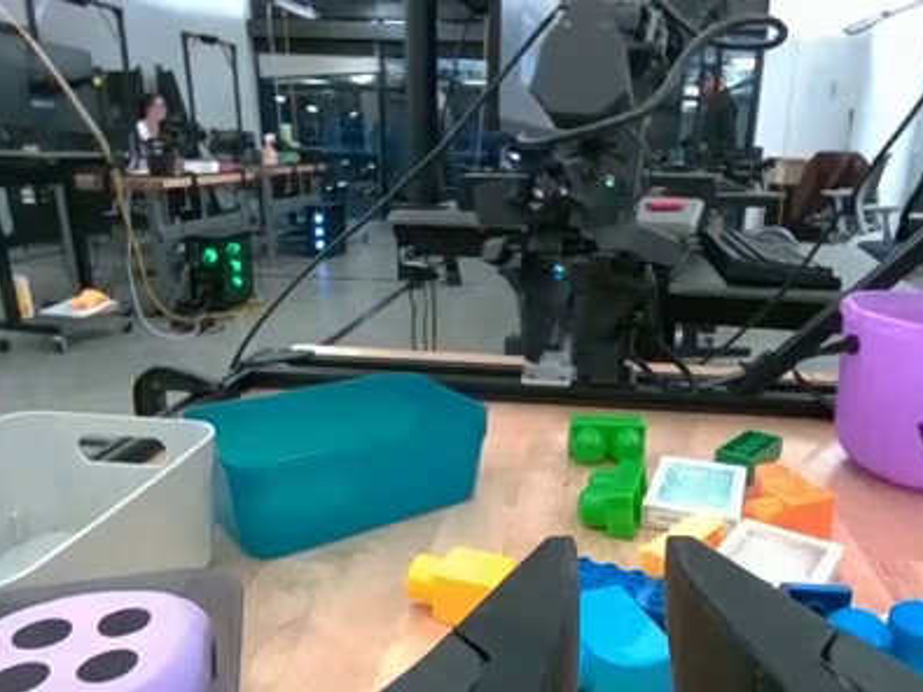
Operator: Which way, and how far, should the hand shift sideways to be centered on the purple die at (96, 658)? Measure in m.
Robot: 0.157 m to the left.
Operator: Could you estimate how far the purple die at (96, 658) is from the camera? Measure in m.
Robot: 0.244 m.
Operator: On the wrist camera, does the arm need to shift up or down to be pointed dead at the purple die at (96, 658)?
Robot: Down.
